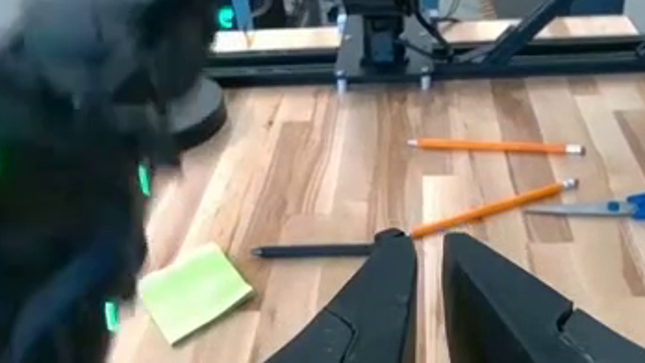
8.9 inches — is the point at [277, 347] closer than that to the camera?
No.
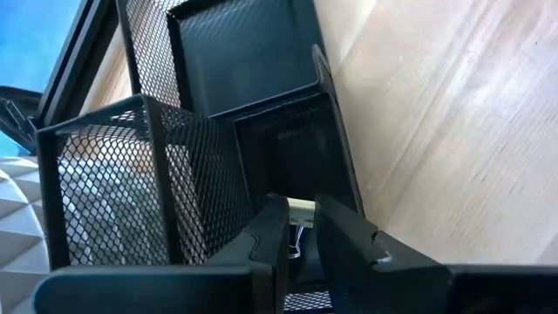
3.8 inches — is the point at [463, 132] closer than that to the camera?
No.
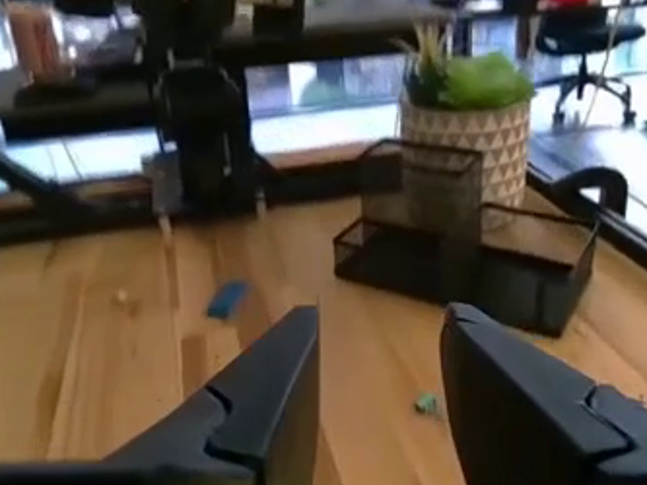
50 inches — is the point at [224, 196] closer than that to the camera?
Yes.
